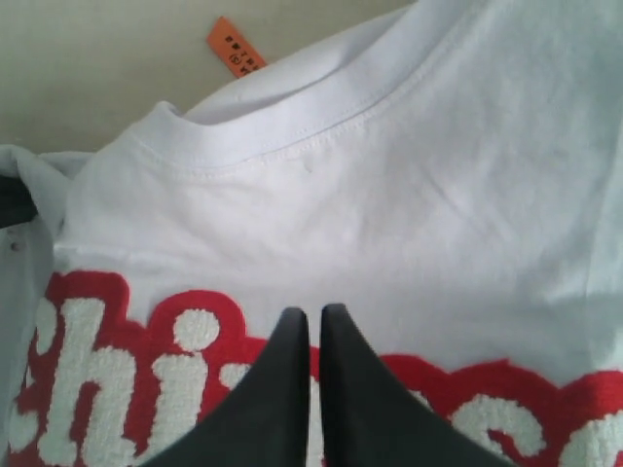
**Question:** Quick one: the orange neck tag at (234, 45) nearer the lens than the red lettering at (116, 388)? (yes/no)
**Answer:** No.

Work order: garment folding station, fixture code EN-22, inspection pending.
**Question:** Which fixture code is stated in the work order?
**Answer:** EN-22

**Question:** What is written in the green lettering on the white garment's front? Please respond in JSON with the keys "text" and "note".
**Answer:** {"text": null, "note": "The garment has no green lettering; its lettering is white with a red border, and only part of it is visible."}

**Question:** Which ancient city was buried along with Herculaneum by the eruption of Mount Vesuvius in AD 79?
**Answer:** Pompeii

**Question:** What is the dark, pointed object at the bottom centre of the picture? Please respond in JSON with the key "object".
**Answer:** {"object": "gripper fingers"}

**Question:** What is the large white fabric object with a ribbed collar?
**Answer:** It appears to be a white shirt.

